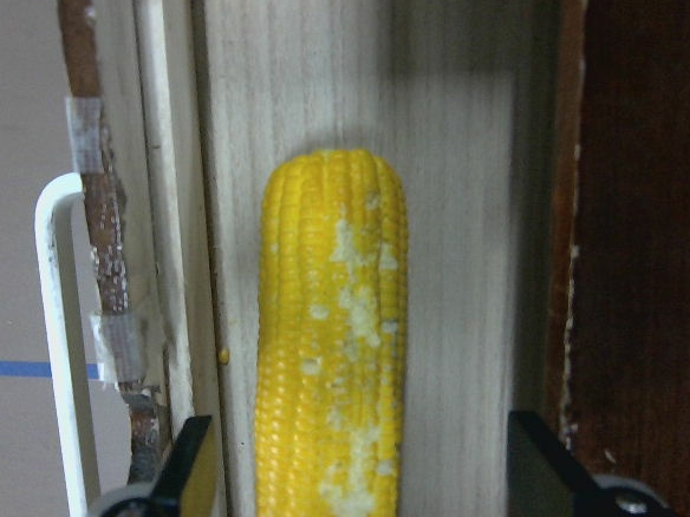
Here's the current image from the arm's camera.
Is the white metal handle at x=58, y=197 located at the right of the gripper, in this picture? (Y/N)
N
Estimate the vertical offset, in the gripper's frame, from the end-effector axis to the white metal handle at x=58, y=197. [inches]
It's 2.6 inches up in the gripper's frame.
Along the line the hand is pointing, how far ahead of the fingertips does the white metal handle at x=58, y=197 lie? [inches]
Still 1.5 inches.
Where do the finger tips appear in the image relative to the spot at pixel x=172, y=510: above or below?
In the image, the finger tips are above the spot at pixel x=172, y=510.
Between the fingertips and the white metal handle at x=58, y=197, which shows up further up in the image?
The white metal handle at x=58, y=197 is further up in the image.
